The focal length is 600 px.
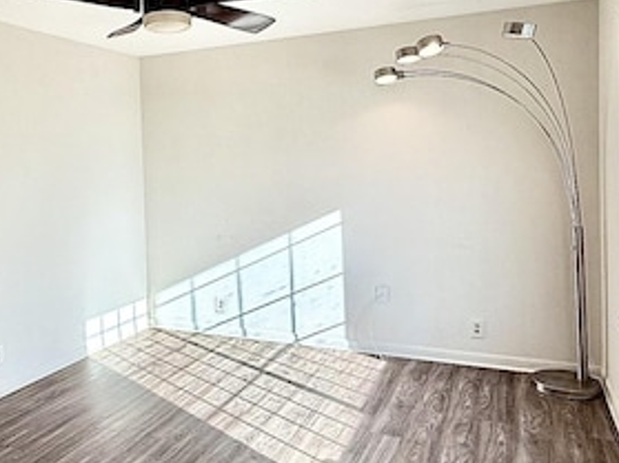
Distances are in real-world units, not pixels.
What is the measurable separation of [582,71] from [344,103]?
5.27 ft

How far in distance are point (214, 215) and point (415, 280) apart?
5.74 ft

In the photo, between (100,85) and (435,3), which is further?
(100,85)

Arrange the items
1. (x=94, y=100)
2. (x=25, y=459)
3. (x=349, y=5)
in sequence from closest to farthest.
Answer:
(x=25, y=459), (x=349, y=5), (x=94, y=100)

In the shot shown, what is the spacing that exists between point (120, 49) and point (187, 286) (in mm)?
2126

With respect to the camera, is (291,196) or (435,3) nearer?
(435,3)

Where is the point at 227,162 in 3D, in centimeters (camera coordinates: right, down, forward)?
(-72, -59, 501)

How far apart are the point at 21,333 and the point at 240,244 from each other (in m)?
1.84

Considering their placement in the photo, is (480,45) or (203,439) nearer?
(203,439)

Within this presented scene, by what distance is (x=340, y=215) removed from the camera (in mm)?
4759

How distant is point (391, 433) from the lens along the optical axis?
3468mm

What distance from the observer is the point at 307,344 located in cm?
499

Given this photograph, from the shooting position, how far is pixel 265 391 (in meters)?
4.08

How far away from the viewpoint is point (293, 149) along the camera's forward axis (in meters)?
4.80

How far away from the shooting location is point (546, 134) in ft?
13.8

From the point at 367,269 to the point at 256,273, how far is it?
958 mm

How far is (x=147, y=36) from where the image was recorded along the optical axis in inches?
168

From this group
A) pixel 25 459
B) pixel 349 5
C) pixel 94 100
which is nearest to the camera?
pixel 25 459

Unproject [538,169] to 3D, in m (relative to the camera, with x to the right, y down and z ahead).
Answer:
(1.53, -0.44, 4.26)

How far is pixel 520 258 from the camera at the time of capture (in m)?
4.36

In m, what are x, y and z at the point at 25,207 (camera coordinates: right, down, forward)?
(-1.99, -0.18, 4.00)

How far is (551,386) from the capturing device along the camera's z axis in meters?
4.05

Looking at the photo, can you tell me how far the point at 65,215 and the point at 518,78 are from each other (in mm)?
3393
